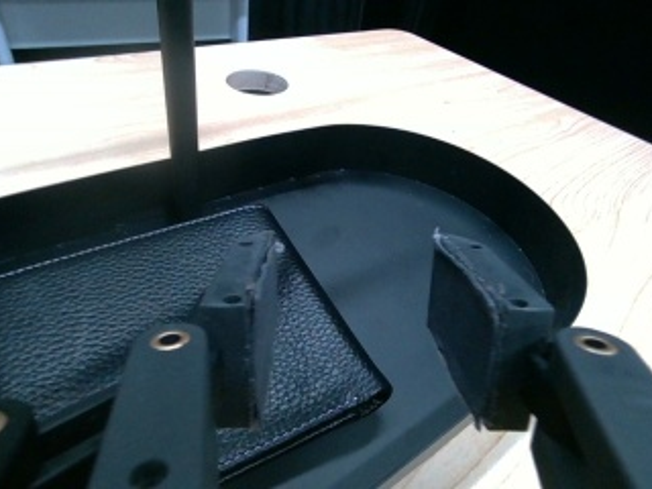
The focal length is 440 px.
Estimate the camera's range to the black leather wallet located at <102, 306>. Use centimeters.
14.6 centimeters.
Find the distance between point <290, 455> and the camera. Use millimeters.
137 millimeters.
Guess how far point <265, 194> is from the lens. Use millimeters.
232 millimeters.
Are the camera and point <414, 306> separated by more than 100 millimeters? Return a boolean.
True
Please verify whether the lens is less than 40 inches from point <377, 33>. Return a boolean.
True
